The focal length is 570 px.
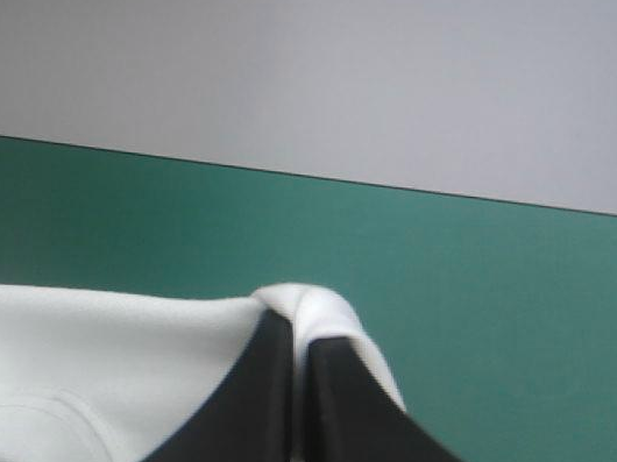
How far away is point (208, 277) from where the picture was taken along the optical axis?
0.435 metres

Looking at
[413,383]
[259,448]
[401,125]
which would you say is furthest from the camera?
[401,125]

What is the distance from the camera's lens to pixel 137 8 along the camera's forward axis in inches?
23.88

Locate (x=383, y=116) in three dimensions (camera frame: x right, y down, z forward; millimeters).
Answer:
(71, -108, 539)

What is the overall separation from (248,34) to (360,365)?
1.811 feet

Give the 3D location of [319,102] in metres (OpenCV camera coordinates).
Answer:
(0.011, -0.123, 0.545)

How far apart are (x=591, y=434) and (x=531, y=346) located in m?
0.065

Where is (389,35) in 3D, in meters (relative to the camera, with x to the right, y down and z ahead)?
(0.086, -0.208, 0.606)

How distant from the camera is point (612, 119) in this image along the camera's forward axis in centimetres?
55.2

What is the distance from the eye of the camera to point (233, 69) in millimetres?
561

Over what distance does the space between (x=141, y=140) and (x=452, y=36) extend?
34.4 cm

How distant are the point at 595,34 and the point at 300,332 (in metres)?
0.650

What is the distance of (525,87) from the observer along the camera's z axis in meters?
0.571

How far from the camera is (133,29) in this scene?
0.586 m

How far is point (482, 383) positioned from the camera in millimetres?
405

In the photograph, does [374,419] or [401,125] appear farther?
[401,125]

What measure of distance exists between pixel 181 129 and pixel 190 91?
5.0cm

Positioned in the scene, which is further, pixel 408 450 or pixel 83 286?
pixel 83 286

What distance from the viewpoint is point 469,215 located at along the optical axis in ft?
1.586

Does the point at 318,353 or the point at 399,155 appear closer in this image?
the point at 318,353

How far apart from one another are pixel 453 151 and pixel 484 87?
0.095 meters

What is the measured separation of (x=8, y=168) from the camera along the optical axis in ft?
1.573

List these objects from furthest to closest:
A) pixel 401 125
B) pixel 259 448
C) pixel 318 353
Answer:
pixel 401 125, pixel 318 353, pixel 259 448
